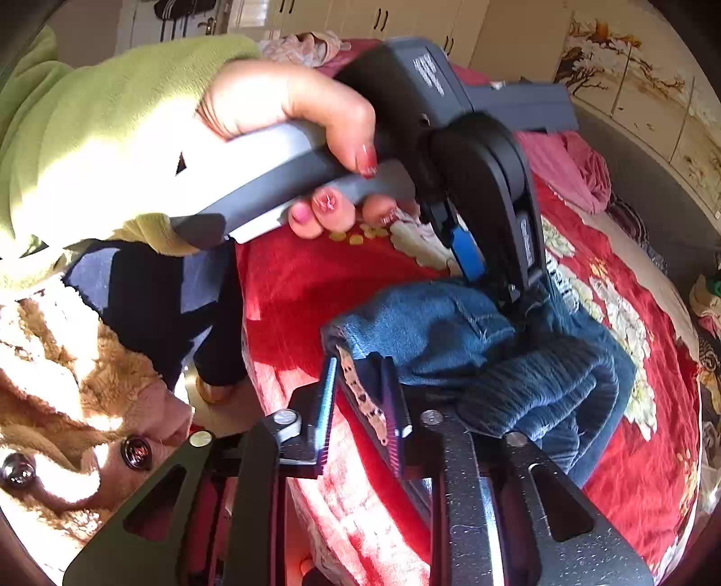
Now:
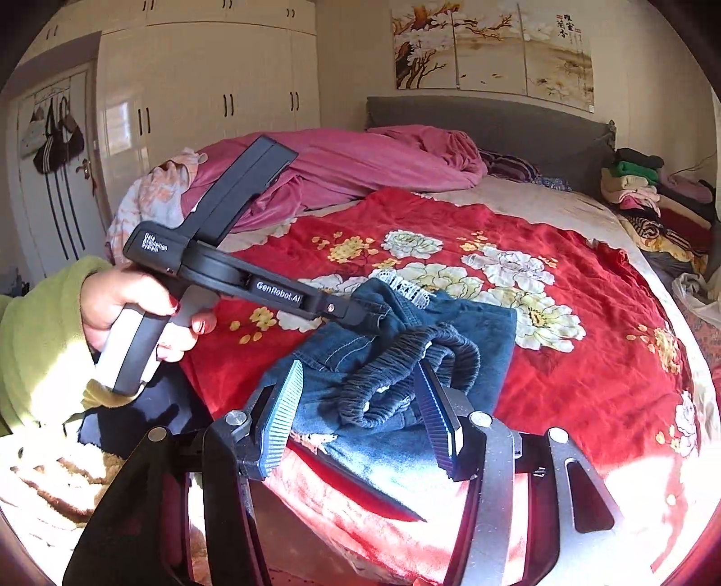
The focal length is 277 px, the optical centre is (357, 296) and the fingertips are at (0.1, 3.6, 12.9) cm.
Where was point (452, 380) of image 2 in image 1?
[577, 419]
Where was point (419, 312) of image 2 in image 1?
[568, 316]
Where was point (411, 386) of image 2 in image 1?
[553, 412]
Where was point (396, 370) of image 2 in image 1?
[550, 386]
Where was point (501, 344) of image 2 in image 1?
[620, 399]
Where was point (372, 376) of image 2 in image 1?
[529, 382]
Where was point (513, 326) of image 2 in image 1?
[632, 387]
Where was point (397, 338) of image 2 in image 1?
[554, 340]
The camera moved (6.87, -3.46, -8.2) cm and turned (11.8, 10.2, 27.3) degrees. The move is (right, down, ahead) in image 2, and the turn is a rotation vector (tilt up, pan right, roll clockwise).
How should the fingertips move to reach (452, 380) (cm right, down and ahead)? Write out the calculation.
Match in image 1: (577, 419)
Lens distortion: too large to triangulate
Depth ≈ 22.7 cm
Right of the camera ≈ 8.3 cm
Down from the camera ≈ 7.4 cm
From the fingertips = (right, down, depth) - fingertips = (8.3, 7.4, 22.7) - (0.1, 3.6, 12.9) = (8.2, 3.8, 9.8) cm
Would closing now pinch that exact spot? no
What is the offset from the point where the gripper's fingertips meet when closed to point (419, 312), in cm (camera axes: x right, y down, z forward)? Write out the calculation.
Match in image 1: (568, 316)
Lens distortion: too large to triangulate
Depth ≈ 27.7 cm
Right of the camera = (x - centre x) · depth / focal length = (419 - 357) · 27.7 / 277 = 6.2 cm
Down from the camera = (y - centre y) · depth / focal length = (312 - 296) · 27.7 / 277 = 1.6 cm
From the fingertips = (right, down, depth) - fingertips = (6.2, 1.6, 27.7) - (0.1, 3.6, 12.9) = (6.1, -2.0, 14.8) cm
Would closing now pinch that exact spot? no
